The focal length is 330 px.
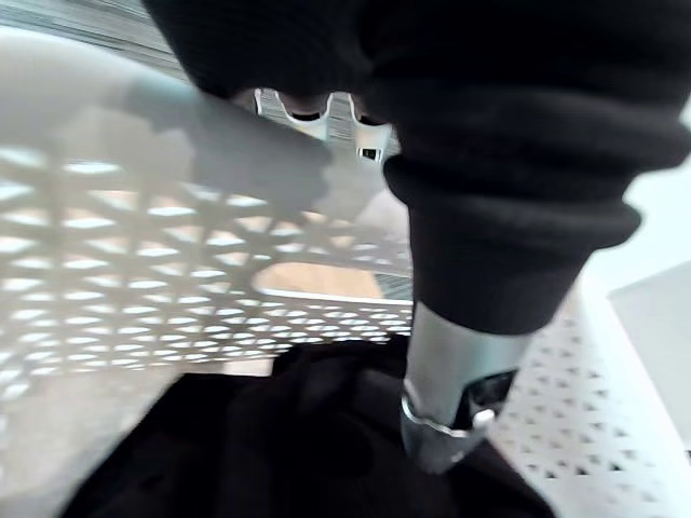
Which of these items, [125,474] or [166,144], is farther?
[125,474]

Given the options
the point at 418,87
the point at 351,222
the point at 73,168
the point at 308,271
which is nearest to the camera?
the point at 418,87

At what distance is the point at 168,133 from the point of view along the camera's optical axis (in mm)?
64

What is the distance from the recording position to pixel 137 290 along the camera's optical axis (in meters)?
0.102

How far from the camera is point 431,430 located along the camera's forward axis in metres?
0.076

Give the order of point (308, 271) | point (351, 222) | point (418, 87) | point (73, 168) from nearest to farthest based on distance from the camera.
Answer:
point (418, 87) → point (73, 168) → point (351, 222) → point (308, 271)

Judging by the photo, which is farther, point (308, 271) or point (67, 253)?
point (308, 271)

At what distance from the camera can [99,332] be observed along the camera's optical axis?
0.398 ft

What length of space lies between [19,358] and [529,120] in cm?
18.5

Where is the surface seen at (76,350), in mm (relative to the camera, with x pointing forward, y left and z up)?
(130, 112, -33)

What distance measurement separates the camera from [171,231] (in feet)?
0.267

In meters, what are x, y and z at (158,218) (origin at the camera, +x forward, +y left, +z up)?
(0.078, 0.047, 0.012)

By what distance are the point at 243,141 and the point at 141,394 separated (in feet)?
0.478

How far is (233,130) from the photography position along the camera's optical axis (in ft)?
0.227

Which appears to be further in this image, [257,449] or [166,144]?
[257,449]

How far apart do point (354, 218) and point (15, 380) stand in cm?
16.8

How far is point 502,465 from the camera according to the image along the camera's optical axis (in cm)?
13.3

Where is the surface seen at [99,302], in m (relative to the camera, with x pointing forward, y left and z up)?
(0.105, 0.082, -0.011)

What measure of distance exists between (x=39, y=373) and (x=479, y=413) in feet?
0.599

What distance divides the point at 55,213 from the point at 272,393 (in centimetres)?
10.8

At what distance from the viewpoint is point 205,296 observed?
0.114 metres

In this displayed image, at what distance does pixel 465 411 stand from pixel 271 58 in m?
0.077

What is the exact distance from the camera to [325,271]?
128mm
